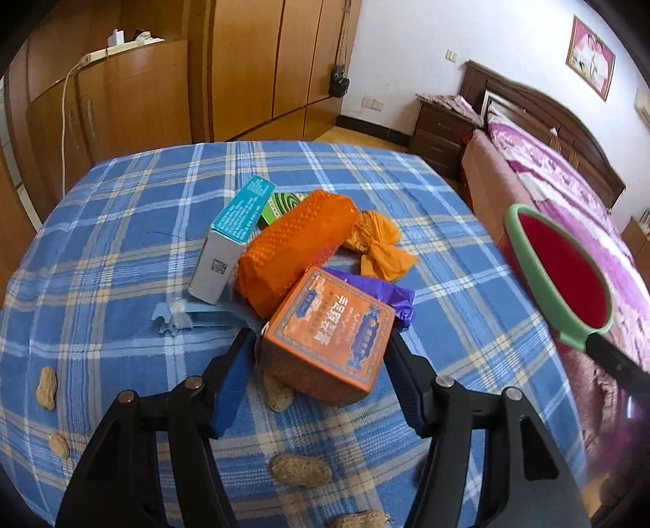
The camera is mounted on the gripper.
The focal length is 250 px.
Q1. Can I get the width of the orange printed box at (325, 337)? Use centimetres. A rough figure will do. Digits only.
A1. 5

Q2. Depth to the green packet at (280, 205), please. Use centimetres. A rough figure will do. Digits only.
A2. 21

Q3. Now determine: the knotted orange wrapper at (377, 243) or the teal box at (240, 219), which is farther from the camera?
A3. knotted orange wrapper

